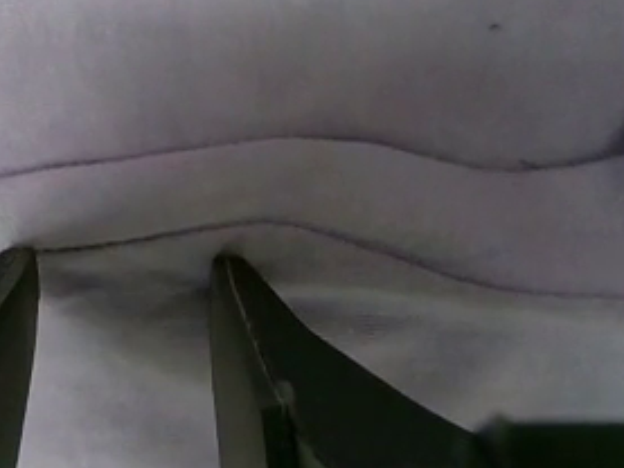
Of the two, the spot at pixel x=336, y=327 and the spot at pixel x=266, y=390, the farther is the spot at pixel x=336, y=327.
Measured point to point, the spot at pixel x=336, y=327 and the spot at pixel x=266, y=390 are 6cm apart.
In the real scene, the spot at pixel x=197, y=352 and the spot at pixel x=591, y=255 are separated by 7cm, point to point.
distance from the spot at pixel x=43, y=424 to the spot at pixel x=39, y=115 is roughly 7cm
Of the spot at pixel x=197, y=352 and the spot at pixel x=591, y=255, the one nearer the lens is the spot at pixel x=591, y=255.
